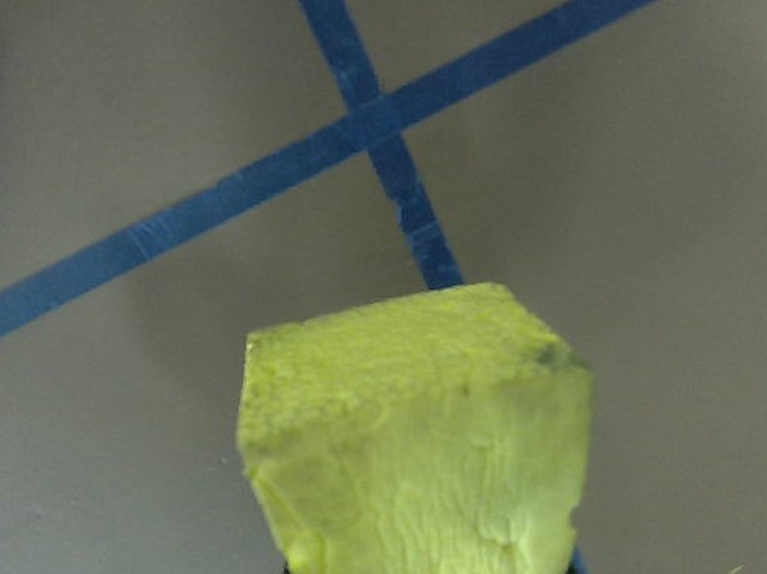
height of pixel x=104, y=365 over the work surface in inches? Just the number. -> 0
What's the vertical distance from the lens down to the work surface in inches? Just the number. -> 7
